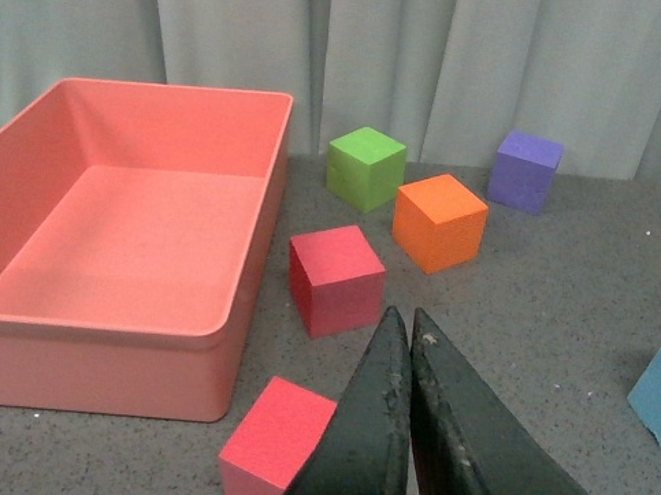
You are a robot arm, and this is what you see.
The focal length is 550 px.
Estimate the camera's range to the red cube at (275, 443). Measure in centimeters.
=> Approximately 31cm.
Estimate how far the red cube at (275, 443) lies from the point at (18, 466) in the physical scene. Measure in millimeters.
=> 178mm or so.
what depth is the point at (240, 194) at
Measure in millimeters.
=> Somewhere near 604mm.
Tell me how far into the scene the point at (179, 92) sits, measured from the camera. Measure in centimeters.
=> I'd say 57cm.
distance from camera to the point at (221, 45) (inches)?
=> 24in.
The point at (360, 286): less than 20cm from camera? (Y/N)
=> N
